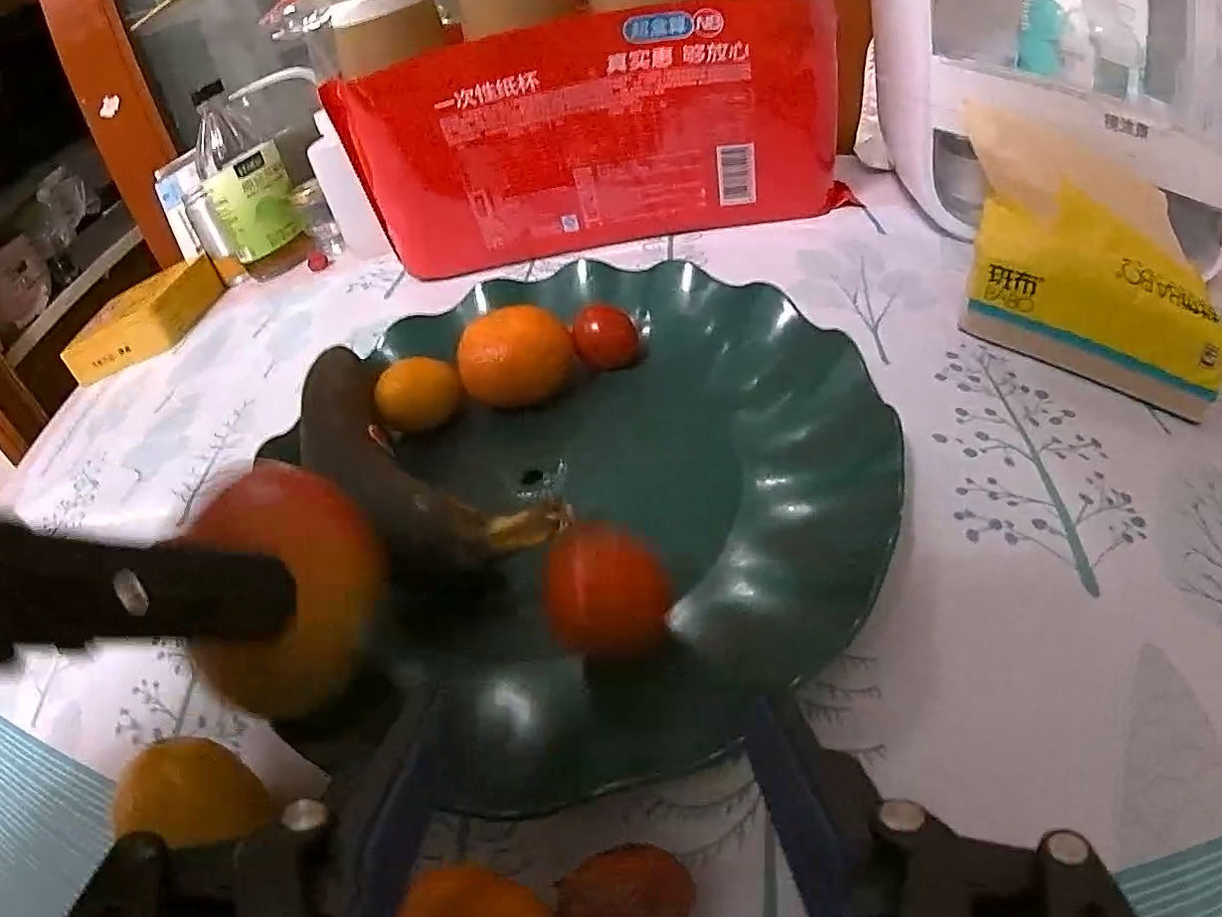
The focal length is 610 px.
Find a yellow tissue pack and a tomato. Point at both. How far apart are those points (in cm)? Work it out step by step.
Yellow tissue pack: at (1081, 280), depth ≈ 17.7 cm
Tomato: at (606, 590), depth ≈ 14.5 cm
Offset in the image plane ≈ 23.3 cm
Depth offset = 17.7 - 14.5 = 3.2 cm
Distance = √(offset in the image plane² + depth offset²) = √(23.3² + 3.2²) = 23.5 cm
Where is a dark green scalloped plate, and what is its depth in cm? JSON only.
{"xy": [749, 447], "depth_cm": 20.7}
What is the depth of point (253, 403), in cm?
31.4
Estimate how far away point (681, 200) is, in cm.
31.3
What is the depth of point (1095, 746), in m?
0.122
